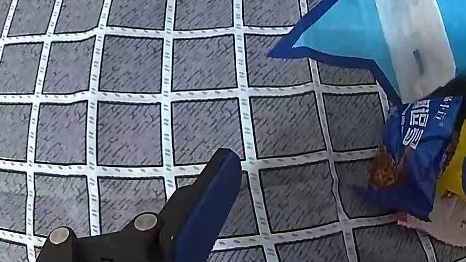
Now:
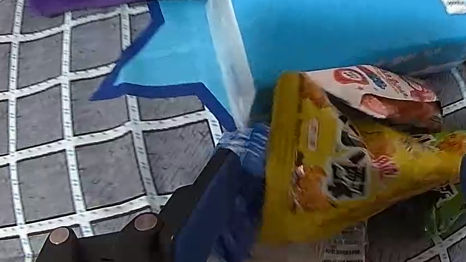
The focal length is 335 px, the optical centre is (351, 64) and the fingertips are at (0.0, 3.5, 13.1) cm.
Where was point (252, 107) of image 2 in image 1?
[440, 87]
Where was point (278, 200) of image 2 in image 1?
[458, 159]
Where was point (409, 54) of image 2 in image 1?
out of view
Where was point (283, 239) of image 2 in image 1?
[452, 193]
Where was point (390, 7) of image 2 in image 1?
out of view
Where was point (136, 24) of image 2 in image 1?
out of view
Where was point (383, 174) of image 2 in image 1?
out of view
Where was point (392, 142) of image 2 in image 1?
out of view
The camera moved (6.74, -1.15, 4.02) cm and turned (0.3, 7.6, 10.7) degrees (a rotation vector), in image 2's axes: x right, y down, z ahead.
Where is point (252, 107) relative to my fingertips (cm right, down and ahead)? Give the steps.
Match in image 1: (440, 87)
Lens distortion: small
Corrected for the turn = (440, 87) rotated by (-0.3, -7.6, -10.7) degrees = (397, 76)
Shift in x = 397 - 252 = 145 px
Pixels from centre = 397 - 351 = 46 px
Depth = (focal length * move right - pixels from centre * move ahead) / shift = (335 * 6.74 - 46 * 4.02) / 145 = (2257.9 - 184.92) / 145 = 2072.98 / 145 = 14.3 cm
Right of the camera ~ -4.4 cm
Down from the camera ~ 1.9 cm
From the fingertips = (right, down, depth) - fingertips = (-4.4, 1.9, 14.3) - (0.0, 3.5, 13.1) = (-4.4, -1.6, 1.2) cm
If I closed now, would that point be between the fingertips? no
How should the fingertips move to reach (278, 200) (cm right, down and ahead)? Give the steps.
Match in image 1: (458, 159)
Lens distortion: too large to triangulate
Depth by eye ~ 11.5 cm
Right of the camera ~ -2.7 cm
Down from the camera ~ 5.0 cm
From the fingertips = (right, down, depth) - fingertips = (-2.7, 5.0, 11.5) - (0.0, 3.5, 13.1) = (-2.7, 1.5, -1.6) cm
If I closed now, would that point be between the fingertips? maybe
